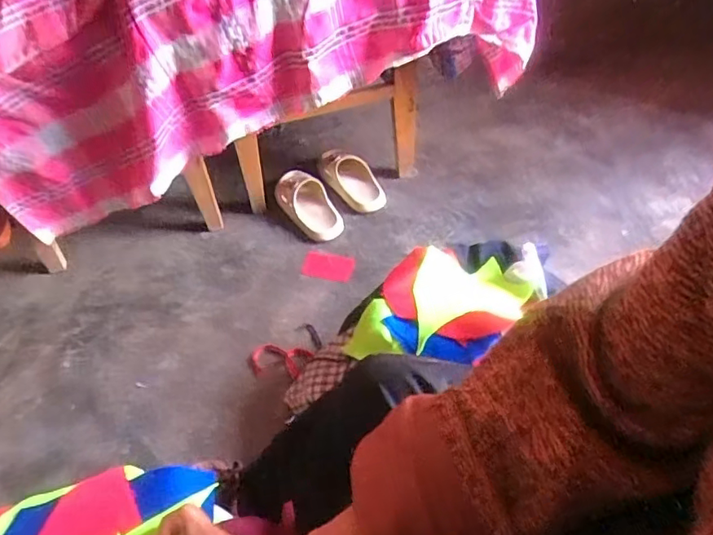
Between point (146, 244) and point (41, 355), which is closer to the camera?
point (41, 355)

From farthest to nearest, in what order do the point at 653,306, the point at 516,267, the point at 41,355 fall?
the point at 41,355, the point at 516,267, the point at 653,306

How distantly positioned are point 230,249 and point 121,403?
0.369m

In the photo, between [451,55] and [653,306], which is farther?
[451,55]

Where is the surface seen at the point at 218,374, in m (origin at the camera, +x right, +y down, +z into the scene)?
(-0.241, 0.187, 0.969)

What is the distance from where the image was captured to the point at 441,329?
733 mm

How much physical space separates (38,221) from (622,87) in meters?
1.475

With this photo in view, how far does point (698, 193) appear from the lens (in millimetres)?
1211

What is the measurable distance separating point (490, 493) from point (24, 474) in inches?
31.59

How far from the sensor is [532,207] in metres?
1.181

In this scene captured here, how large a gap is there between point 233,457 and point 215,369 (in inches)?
7.11

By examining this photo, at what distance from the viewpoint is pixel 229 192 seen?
5.282ft

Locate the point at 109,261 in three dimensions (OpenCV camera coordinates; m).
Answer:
(-0.519, -0.013, 1.154)

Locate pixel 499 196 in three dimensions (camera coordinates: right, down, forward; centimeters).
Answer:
(30.0, -14.9, 120.2)

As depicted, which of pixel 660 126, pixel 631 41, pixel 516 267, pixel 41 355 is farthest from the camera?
pixel 631 41

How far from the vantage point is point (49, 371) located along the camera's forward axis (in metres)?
0.977

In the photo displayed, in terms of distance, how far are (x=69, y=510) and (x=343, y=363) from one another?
1.560ft

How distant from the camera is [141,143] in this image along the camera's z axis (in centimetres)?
93.7

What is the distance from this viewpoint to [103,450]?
87.4 cm

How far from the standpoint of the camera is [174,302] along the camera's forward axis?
3.536 feet

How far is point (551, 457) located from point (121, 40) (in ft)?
2.632

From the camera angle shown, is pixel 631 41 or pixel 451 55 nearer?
pixel 451 55

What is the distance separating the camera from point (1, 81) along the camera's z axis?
842mm
